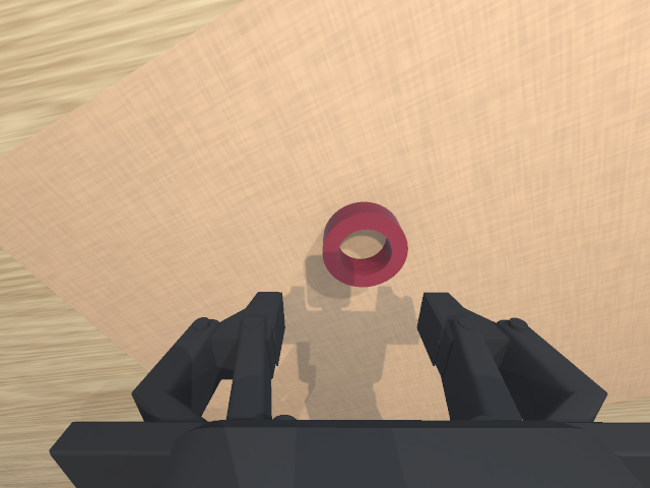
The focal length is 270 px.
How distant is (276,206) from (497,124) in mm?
129

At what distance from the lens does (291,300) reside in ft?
0.671

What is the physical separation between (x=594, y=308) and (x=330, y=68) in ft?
0.822

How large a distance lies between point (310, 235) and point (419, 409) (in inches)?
8.78

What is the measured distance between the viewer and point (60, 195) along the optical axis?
16.7cm

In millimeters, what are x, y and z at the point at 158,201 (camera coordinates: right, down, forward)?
(-103, -26, 167)

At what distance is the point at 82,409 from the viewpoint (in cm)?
28.9

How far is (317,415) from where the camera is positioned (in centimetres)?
28.1

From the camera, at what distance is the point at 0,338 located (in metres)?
0.236

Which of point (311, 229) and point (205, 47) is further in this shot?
point (311, 229)

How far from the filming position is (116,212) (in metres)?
0.172

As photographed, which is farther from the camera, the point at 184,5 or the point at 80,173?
the point at 80,173

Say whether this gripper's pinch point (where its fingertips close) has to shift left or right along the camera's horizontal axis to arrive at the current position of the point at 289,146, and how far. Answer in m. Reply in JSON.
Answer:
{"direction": "left", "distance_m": 0.030}

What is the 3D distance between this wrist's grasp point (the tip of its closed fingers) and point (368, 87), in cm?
10.9

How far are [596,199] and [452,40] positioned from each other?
0.129 metres

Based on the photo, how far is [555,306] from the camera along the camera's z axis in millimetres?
202

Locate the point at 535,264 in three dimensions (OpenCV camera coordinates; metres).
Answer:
(0.144, 0.014, 0.184)

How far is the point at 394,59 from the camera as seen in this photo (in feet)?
0.423

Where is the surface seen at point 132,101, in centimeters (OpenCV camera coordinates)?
(-10.0, -7.4, 14.0)

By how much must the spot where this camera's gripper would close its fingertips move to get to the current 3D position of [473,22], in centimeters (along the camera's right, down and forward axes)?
(5.7, -12.5, 2.0)

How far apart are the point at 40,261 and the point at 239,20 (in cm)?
21.1

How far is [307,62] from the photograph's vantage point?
5.13 inches

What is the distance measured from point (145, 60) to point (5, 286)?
212 mm

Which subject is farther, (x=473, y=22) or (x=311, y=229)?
(x=311, y=229)
